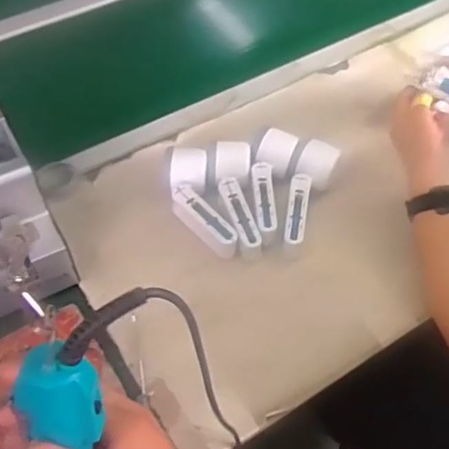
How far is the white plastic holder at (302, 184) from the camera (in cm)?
68.0
